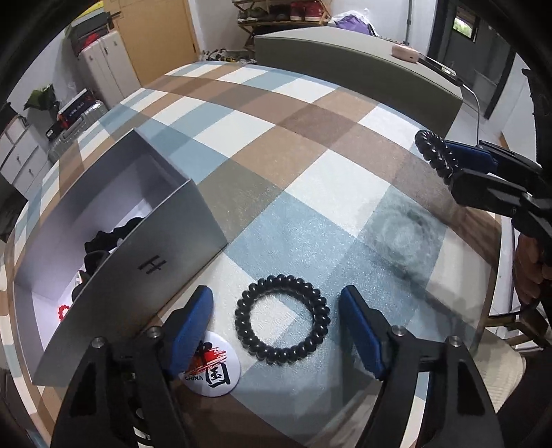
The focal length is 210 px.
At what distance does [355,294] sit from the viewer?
3.96 inches

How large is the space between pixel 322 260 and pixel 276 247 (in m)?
0.030

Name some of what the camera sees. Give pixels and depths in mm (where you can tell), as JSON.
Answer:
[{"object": "open grey box", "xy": [165, 241], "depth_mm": 91}, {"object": "round white badge", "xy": [213, 372], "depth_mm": 98}, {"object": "black spiral coil band", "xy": [281, 318]}, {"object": "grey block", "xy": [345, 59], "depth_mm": 253}, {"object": "pink case", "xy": [404, 54]}]

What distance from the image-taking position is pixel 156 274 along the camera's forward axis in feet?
0.323

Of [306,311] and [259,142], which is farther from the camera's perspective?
[259,142]

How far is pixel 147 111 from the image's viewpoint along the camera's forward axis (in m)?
0.254

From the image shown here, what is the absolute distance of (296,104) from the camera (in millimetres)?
215

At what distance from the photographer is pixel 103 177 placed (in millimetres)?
117

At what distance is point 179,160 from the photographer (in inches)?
7.20

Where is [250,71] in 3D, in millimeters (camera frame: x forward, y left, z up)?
(282, 43, 281)

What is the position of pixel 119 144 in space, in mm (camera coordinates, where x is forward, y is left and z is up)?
(113, 114, 66)

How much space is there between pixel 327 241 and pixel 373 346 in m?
0.080

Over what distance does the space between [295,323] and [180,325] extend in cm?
6.5

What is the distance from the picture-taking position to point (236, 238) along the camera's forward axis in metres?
0.141

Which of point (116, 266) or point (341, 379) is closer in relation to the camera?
point (116, 266)

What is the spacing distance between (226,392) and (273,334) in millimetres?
46

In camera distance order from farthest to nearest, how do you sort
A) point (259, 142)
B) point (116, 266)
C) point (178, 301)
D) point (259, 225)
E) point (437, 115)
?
point (437, 115) > point (259, 142) > point (259, 225) > point (178, 301) > point (116, 266)

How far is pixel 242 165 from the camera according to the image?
6.77 inches
